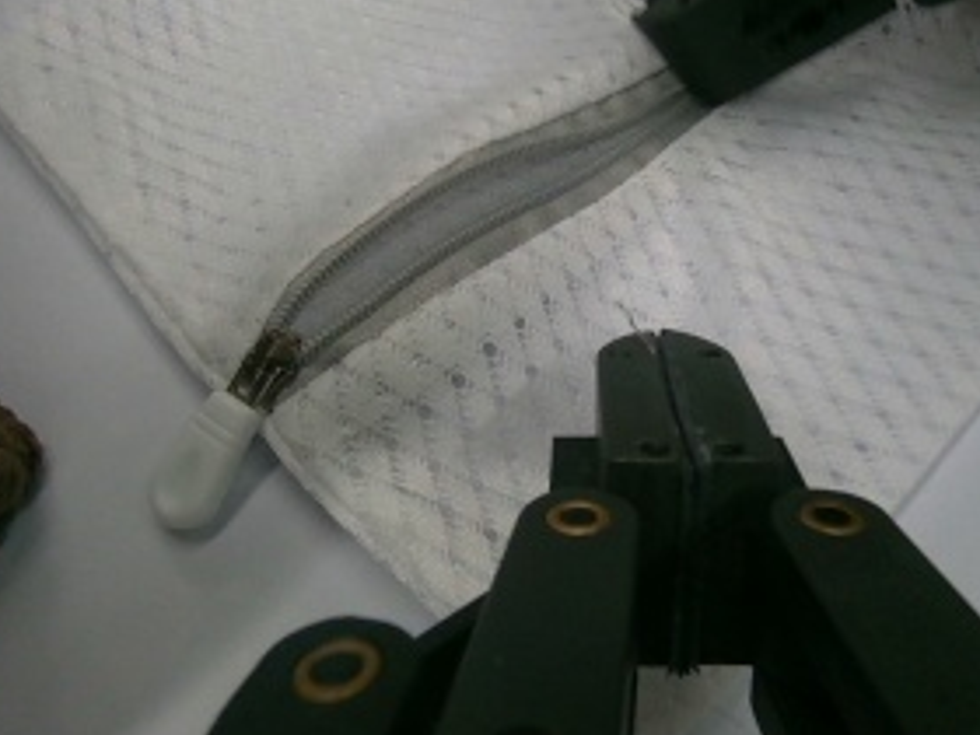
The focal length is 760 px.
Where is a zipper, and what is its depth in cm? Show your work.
Position in the image: (530, 180)
Edge pixels: (155, 478), (634, 85)
Apparent span = √((634 - 155)² + (478 - 85)²) = 620 px
Real span ≈ 10.5 cm
Distance from the camera = focal length · real span / apparent span = 760 · 10.5 / 620 = 12.9 cm
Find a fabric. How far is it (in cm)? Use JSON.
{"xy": [236, 82], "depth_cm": 14.9}
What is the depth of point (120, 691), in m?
0.096
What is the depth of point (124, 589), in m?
0.102
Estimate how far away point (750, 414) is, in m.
0.081
